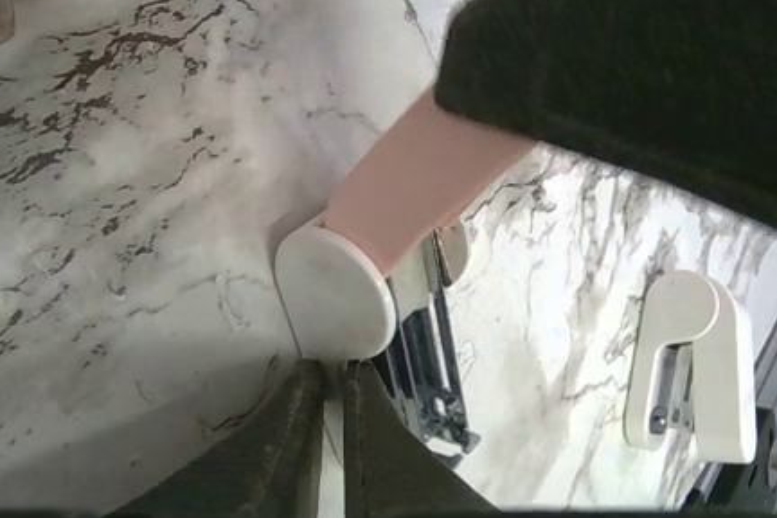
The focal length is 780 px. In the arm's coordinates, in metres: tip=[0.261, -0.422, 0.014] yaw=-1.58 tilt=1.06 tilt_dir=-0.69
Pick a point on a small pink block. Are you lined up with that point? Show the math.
Small pink block: at (414, 169)
Going straight down, the gripper lands at: (305, 372)
Gap right in the image ≈ -0.009 m, after correcting for the viewing angle (in raw pixels, the point is right of the landing spot)
Gap up in the image ≈ 0.039 m
Image right, in the arm's axes = (cos(yaw), sin(yaw)) = (cos(-1.58), sin(-1.58)) = (-0.009, -1.000)
Image up, in the arm's axes = (-sin(yaw), cos(yaw)) = (1.000, -0.009)
Move = gap right × image right + gap up × image up = -0.009 × (-0.009, -1.000) + 0.039 × (1.000, -0.009) = (0.039, 0.009) m
Goal = tip + move = (0.261, -0.422) + (0.039, 0.009) = (0.300, -0.413) m
Length of the move = √(0.039² + 0.009²) = 0.040 m
Lined up (within 0.02 m)? 0.040 ≥ 0.02, so no
